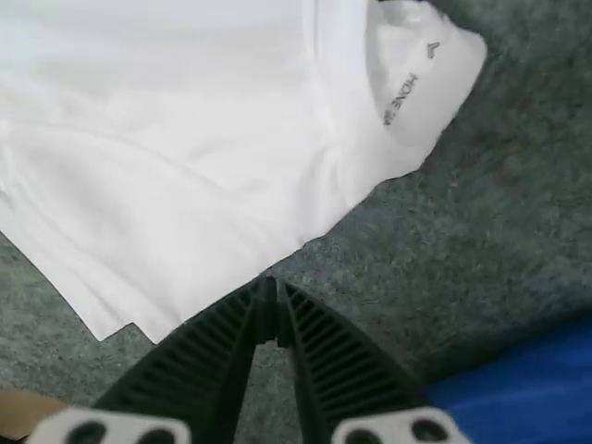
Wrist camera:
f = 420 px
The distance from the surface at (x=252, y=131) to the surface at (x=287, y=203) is 3.8 cm.
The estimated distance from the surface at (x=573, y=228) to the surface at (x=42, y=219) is 26.3 cm.
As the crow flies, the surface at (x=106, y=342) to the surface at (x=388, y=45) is 21.3 cm.
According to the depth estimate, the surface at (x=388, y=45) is 17.4 cm from the camera.
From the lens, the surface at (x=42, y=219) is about 20.9 cm away.
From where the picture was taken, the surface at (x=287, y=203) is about 20.3 cm away.
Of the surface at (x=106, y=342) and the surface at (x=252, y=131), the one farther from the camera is the surface at (x=106, y=342).
